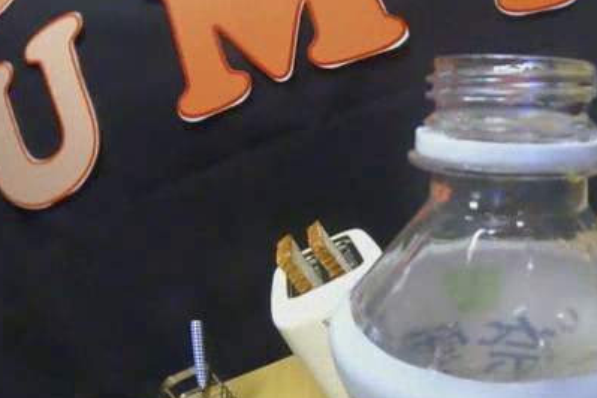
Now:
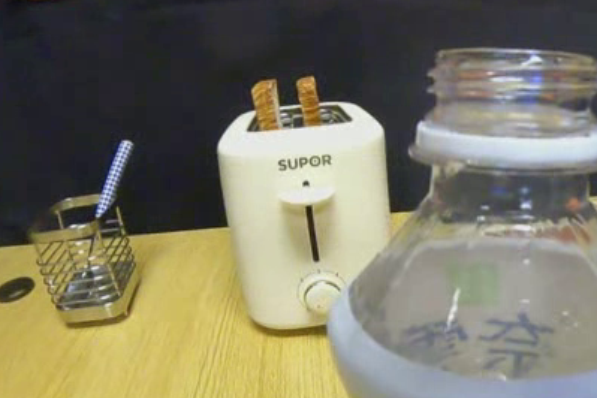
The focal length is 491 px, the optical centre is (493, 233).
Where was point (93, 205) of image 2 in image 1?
[192, 377]
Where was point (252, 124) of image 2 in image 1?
[288, 287]
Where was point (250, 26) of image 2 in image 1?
[245, 181]
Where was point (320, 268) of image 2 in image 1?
hidden
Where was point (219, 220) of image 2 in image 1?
[293, 339]
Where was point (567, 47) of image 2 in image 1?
hidden
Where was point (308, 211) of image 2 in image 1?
hidden
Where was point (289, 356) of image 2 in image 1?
out of view
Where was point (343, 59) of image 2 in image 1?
[334, 178]
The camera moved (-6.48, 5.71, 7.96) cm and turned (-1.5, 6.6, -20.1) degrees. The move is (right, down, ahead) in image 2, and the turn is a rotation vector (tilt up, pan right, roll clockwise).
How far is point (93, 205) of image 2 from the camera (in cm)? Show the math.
Same point in image 1: (192, 377)
Lens distortion: too large to triangulate
Depth: about 32.8 cm
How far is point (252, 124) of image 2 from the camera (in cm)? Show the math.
Same point in image 1: (288, 287)
Lens distortion: too large to triangulate
Depth: about 36.4 cm
